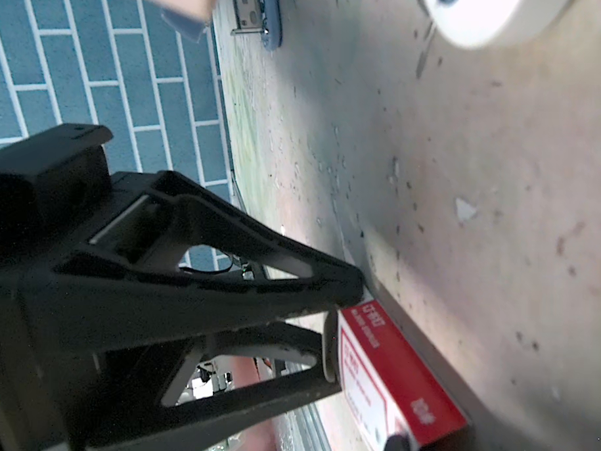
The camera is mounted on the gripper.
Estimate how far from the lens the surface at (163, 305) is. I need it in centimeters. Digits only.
12.2
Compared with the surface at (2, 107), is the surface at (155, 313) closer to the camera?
yes
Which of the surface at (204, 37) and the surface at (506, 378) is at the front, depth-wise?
surface at (506, 378)
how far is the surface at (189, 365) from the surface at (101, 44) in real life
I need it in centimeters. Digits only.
62.2
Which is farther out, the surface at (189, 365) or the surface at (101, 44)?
surface at (101, 44)
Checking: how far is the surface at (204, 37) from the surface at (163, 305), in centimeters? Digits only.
64.3
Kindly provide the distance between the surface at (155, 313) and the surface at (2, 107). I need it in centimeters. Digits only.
67.4
